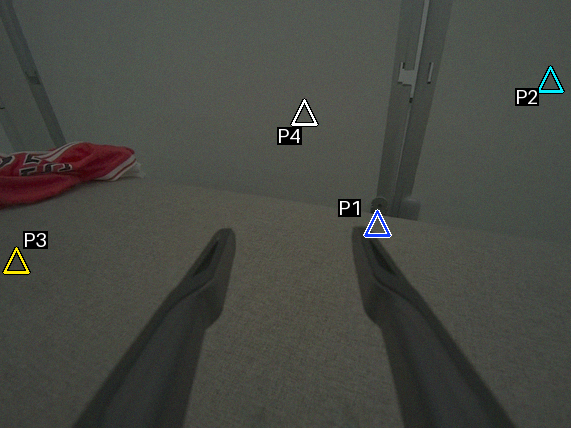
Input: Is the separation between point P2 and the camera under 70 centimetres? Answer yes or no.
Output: yes
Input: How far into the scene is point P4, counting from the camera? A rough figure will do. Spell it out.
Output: sixty-one centimetres
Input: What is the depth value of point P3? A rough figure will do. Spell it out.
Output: twenty-nine centimetres
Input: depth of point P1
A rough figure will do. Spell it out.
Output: thirty-four centimetres
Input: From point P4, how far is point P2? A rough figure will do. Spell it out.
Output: forty-one centimetres
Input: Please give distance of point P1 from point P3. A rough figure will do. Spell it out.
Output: thirty-nine centimetres
